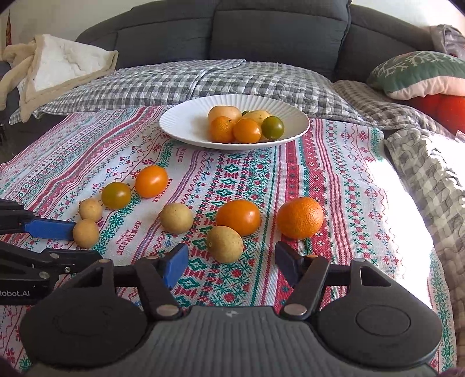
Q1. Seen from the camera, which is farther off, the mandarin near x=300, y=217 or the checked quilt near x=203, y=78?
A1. The checked quilt.

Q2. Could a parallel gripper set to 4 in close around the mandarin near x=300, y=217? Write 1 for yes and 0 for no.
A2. 1

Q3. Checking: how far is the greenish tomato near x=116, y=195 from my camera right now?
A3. 7.6 in, roughly.

